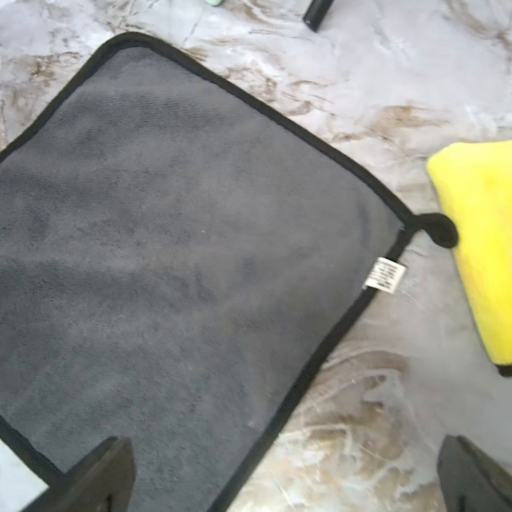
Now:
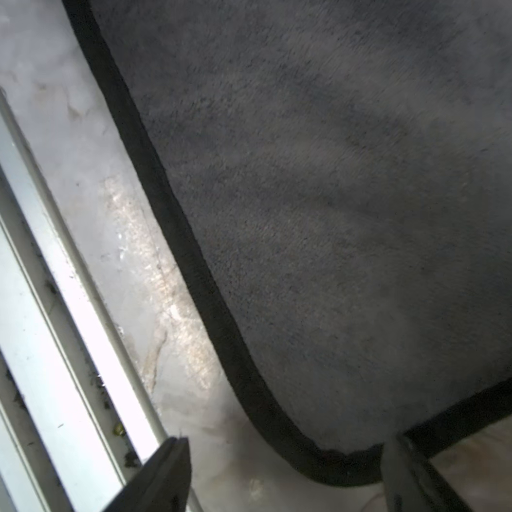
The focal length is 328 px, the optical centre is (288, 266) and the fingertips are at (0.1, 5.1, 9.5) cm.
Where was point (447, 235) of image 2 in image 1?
[193, 386]
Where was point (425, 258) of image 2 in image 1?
[188, 404]
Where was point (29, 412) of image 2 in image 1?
out of view
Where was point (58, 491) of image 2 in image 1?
out of view
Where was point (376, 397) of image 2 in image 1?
[192, 497]
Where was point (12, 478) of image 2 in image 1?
out of view
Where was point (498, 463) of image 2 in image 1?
[267, 490]
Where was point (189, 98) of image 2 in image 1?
[27, 392]
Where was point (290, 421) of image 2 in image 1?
out of view
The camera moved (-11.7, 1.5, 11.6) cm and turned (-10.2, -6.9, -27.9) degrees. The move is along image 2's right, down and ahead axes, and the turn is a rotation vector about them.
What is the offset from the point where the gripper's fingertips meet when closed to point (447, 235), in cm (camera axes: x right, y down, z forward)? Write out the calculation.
In image 1: (193, 386)
Lens distortion: small
Without the rotation = (193, 386) rotated by (10.2, 6.9, 27.9) degrees = (207, 278)
Disparity in x = 207 - 447 = -240 px
Pixels from centre = 207 - 288 = -81 px
Depth = (focal length * move right - pixels from centre * move ahead) / disparity = (328 * (-11.7) - (-81) * 11.6) / (-240) = (-3837.6 - (-939.6)) / (-240) = -2898 / (-240) = 12.1 cm
Right of the camera = (x - centre x) * depth / focal length = (447 - 288) * 12.1 / 328 = 5.9 cm
Down from the camera = (y - centre y) * depth / focal length = (235 - 266) * 12.1 / 328 = -1.1 cm
Offset = (right, down, depth) - fingertips = (5.9, -1.1, 12.1) - (0.1, 5.1, 9.5) = (5.8, -6.2, 2.6) cm
Between the fingers? no
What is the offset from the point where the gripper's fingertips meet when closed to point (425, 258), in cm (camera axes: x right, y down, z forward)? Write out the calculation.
In image 1: (188, 404)
Lens distortion: small
Without the rotation = (188, 404) rotated by (10.2, 6.9, 27.9) degrees = (197, 290)
Disparity in x = 197 - 425 = -228 px
Pixels from centre = 197 - 288 = -91 px
Depth = (focal length * move right - pixels from centre * move ahead) / disparity = (328 * (-11.7) - (-91) * 11.6) / (-228) = (-3837.6 - (-1055.6)) / (-228) = -2782 / (-228) = 12.2 cm
Right of the camera = (x - centre x) * depth / focal length = (425 - 288) * 12.2 / 328 = 5.1 cm
Down from the camera = (y - centre y) * depth / focal length = (258 - 266) * 12.2 / 328 = -0.3 cm
Offset = (right, down, depth) - fingertips = (5.1, -0.3, 12.2) - (0.1, 5.1, 9.5) = (5.0, -5.4, 2.7) cm
Between the fingers? no
